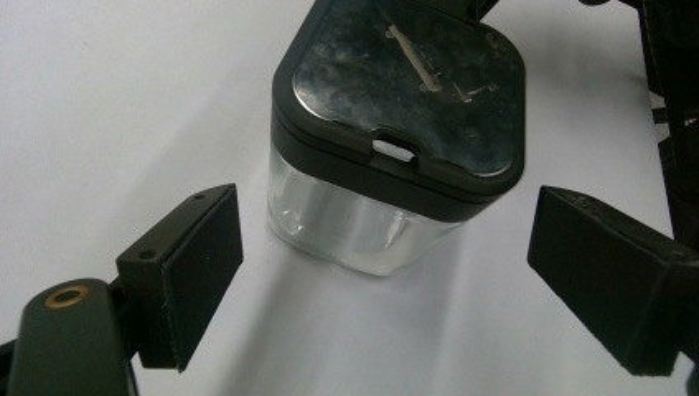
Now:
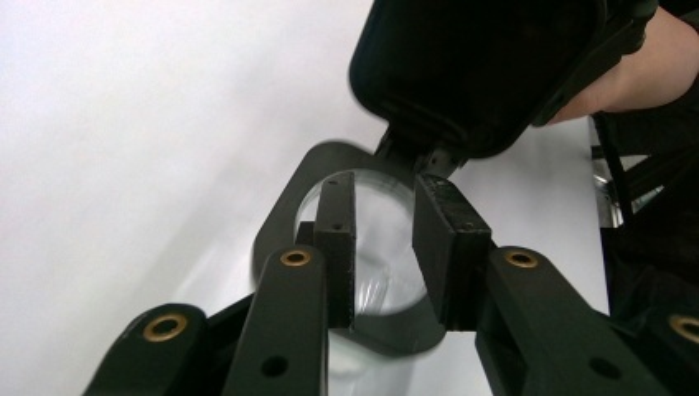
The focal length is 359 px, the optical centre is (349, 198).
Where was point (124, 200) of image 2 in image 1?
[131, 104]
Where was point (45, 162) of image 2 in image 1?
[46, 64]
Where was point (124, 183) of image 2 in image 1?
[131, 88]
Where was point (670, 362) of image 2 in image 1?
on the gripper
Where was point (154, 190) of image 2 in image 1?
[163, 95]
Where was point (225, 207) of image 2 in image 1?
[240, 113]
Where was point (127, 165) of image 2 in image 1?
[134, 71]
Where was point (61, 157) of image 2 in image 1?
[63, 60]
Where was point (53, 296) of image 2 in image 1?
[57, 194]
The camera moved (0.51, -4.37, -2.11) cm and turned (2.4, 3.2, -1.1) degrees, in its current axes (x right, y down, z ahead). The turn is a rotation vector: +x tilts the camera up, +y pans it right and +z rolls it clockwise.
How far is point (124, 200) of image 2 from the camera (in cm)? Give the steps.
Same point in image 1: (131, 104)
Lens distortion: small
Corrected for the turn = (131, 104) rotated by (-2.4, -3.2, 1.1) degrees = (107, 112)
Disparity in y = 112 − 200 = -88 px
Pixels from centre = 112 − 198 = -86 px
Depth = (focal length × move down − pixels from centre × move ahead) ÷ disparity = (359 × (-4.37) − (-86) × (-2.11)) ÷ (-88) = (-1568.83 − 181.46) ÷ (-88) = -1750.29 ÷ (-88) = 19.9 cm
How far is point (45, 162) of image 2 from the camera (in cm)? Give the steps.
Same point in image 1: (46, 64)
Lens distortion: small
Corrected for the turn = (46, 64) rotated by (-2.4, -3.2, 1.1) degrees = (18, 68)
Disparity in y = 68 − 162 = -94 px
Pixels from centre = 68 − 198 = -130 px
Depth = (focal length × move down − pixels from centre × move ahead) ÷ disparity = (359 × (-4.37) − (-130) × (-2.11)) ÷ (-94) = (-1568.83 − 274.3) ÷ (-94) = -1843.13 ÷ (-94) = 19.6 cm
